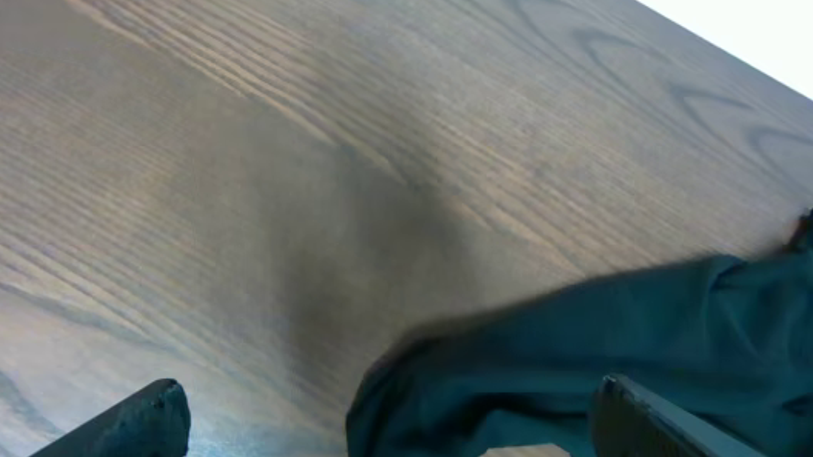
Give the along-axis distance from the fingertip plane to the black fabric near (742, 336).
Approximately 24 centimetres.
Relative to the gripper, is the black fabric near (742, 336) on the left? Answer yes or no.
no
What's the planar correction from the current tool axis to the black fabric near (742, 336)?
27 centimetres right and 17 centimetres down.
